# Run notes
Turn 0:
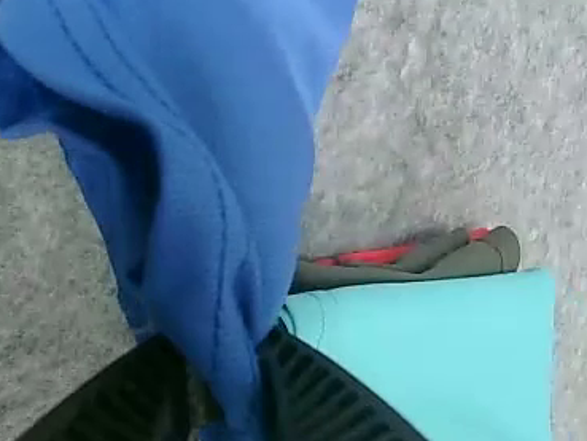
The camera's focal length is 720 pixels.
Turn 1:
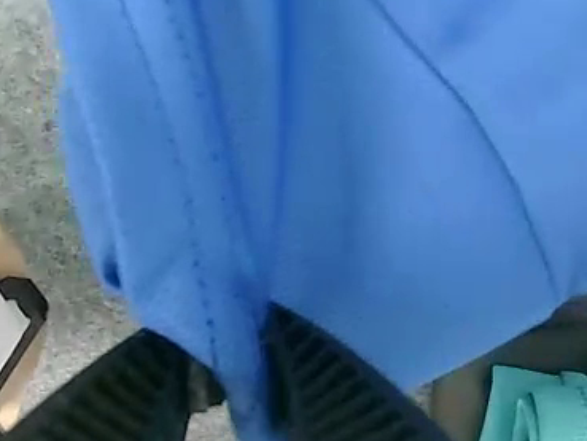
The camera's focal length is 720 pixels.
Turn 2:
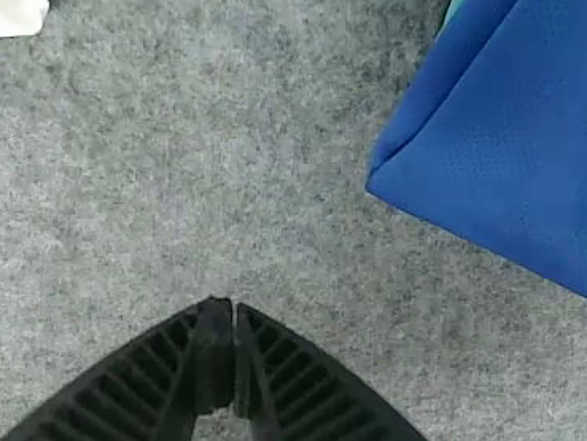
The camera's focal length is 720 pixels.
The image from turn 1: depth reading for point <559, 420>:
178 millimeters
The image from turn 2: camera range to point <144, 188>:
229 millimeters
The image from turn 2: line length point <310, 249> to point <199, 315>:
111 millimeters
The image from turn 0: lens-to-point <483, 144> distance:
354 millimeters
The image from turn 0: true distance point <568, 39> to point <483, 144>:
72 millimeters
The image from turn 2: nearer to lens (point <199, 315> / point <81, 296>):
Point <199, 315>
